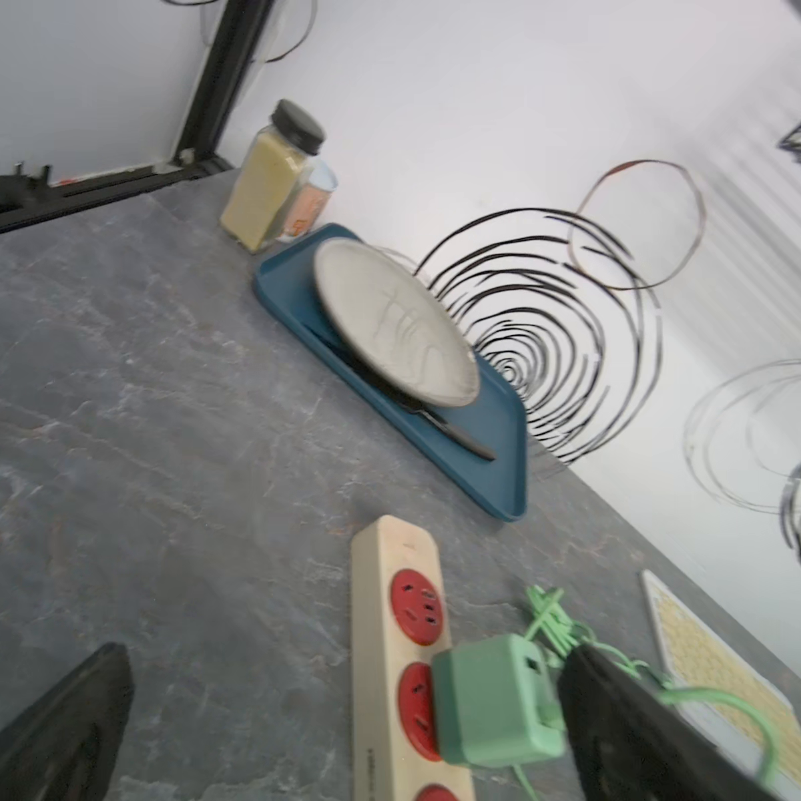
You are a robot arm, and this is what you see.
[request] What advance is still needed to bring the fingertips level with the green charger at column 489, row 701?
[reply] That'd be 0.051 metres.
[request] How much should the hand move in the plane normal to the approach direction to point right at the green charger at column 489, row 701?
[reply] Move the gripper 0.058 metres right and 0.098 metres down.
